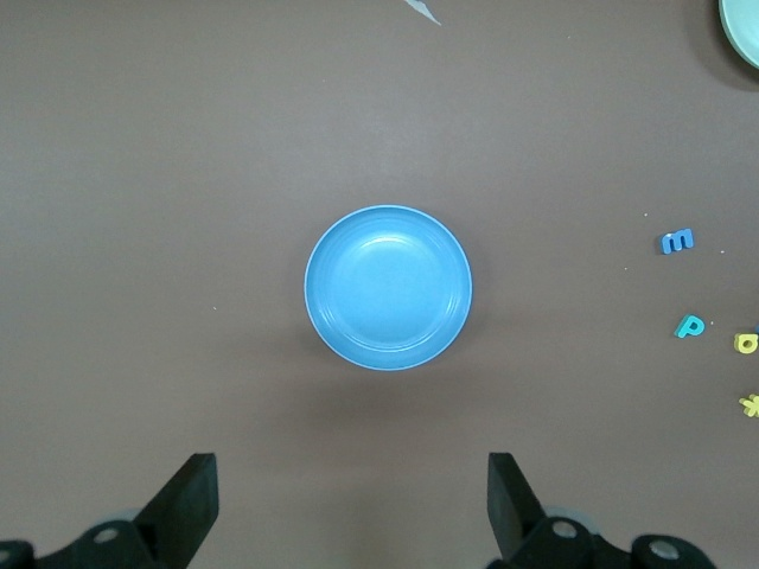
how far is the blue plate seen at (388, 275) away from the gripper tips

Roughly 0.40 meters.

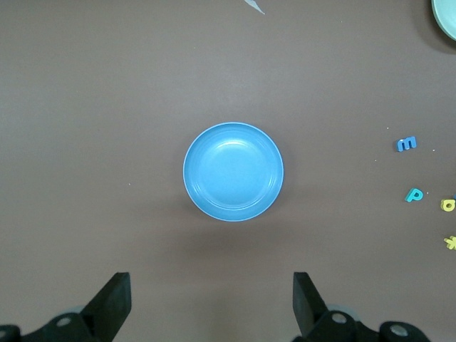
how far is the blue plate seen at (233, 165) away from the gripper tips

Roughly 0.40 meters.

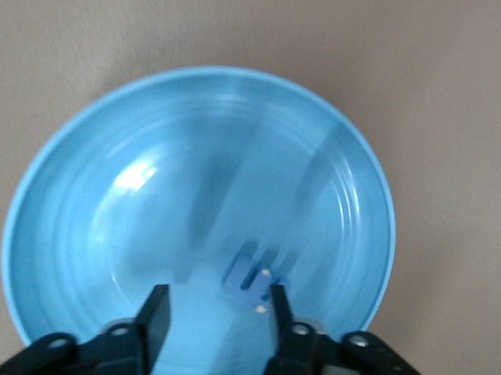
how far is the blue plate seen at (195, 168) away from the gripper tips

Roughly 0.07 meters.

